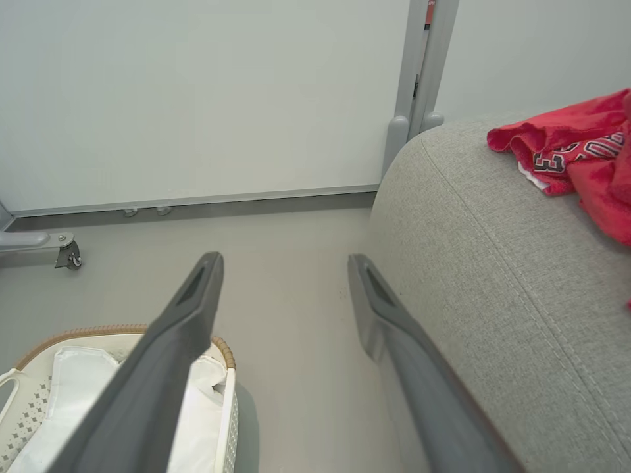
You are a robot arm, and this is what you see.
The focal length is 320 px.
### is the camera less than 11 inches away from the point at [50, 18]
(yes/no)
No

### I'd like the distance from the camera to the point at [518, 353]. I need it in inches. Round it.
Roughly 9 inches

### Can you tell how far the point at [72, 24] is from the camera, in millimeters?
Roughly 484 millimeters

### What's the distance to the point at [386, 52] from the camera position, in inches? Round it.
Roughly 23 inches

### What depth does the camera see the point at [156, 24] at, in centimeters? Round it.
Roughly 51 centimeters

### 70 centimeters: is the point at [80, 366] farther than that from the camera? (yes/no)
No

